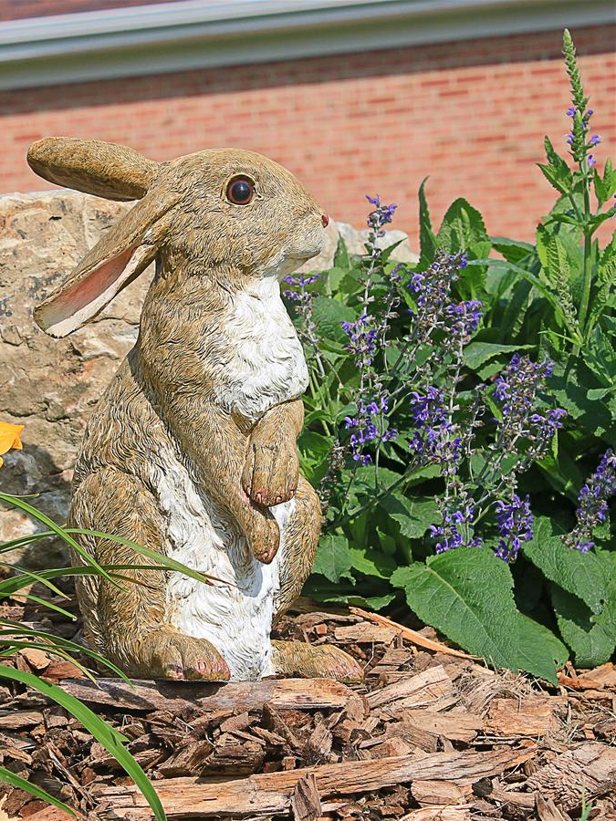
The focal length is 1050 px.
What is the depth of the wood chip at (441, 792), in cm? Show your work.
Endpoints: (410, 792), (472, 792)
Real span: about 13.8 cm
Apparent span = 472 - 410 = 62 px
Distance = focal length * real span / apparent span = 1050 * 13.8 / 62 = 233.7 cm
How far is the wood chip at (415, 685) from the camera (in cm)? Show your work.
Endpoints: (369, 709), (450, 677)
Real span: about 22.9 cm
Apparent span = sqrt((450 - 369)^2 + (709 - 677)^2) = 87 px
Distance = focal length * real span / apparent span = 1050 * 22.9 / 87 = 276.4 cm
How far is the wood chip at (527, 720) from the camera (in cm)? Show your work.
Endpoints: (484, 720), (559, 720)
Real span: about 19.2 cm
Apparent span = 559 - 484 = 75 px
Distance = focal length * real span / apparent span = 1050 * 19.2 / 75 = 268.8 cm
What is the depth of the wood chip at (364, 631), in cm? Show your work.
Endpoints: (333, 631), (397, 634)
Real span: about 18.8 cm
Apparent span = sqrt((397 - 333)^2 + (634 - 631)^2) = 64 px
Distance = focal length * real span / apparent span = 1050 * 18.8 / 64 = 308.4 cm
